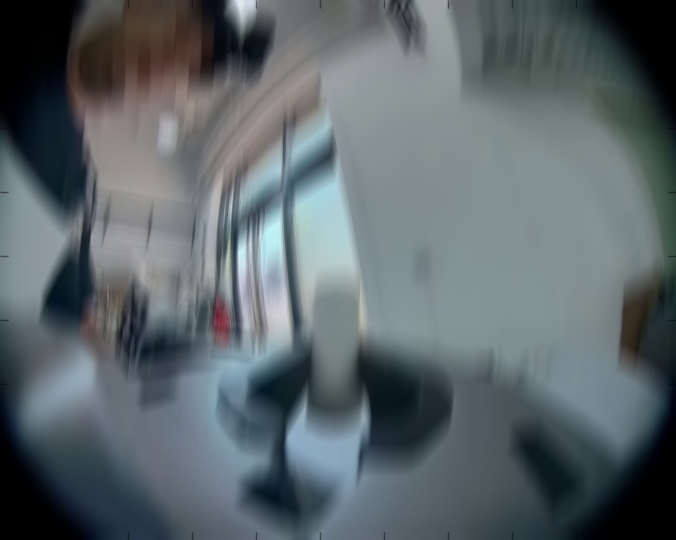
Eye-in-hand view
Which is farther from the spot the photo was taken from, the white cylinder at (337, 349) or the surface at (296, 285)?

The surface at (296, 285), by depth.

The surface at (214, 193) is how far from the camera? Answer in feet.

Maybe 10.8ft.

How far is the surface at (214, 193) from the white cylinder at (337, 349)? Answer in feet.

Roughly 16.2ft.

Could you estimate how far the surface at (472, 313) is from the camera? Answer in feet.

It's 2.1ft away.

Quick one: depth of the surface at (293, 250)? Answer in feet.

I'd estimate 5.9ft.

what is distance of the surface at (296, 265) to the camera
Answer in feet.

5.9ft, roughly.

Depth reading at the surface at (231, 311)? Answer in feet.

Looks like 8.2ft.

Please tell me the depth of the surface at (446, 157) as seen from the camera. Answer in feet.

The depth is 2.5ft.

